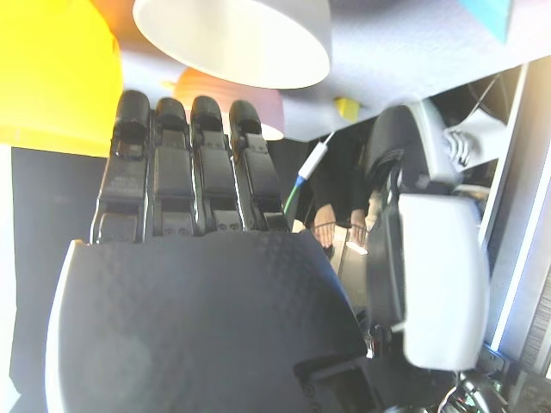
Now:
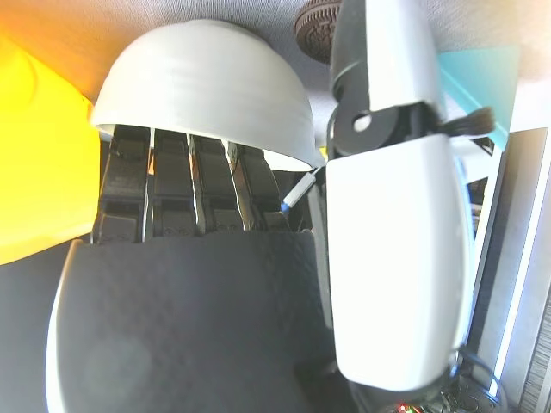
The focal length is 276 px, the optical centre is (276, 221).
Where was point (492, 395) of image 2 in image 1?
[494, 349]
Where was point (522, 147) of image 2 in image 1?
[536, 108]
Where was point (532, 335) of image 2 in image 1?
[536, 290]
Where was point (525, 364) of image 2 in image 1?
[528, 318]
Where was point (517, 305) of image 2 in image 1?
[523, 262]
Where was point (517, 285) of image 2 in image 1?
[524, 243]
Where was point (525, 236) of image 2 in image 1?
[535, 194]
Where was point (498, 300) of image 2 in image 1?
[504, 259]
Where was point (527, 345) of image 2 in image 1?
[531, 300]
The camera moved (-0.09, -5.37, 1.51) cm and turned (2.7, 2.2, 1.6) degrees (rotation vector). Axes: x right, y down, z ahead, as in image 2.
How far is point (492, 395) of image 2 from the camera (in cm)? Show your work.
Match in image 1: (494, 349)
Lens distortion: too large to triangulate
Depth ≈ 38.9 cm
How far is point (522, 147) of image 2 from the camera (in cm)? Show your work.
Match in image 1: (536, 108)
Lens distortion: too large to triangulate
Depth ≈ 42.0 cm
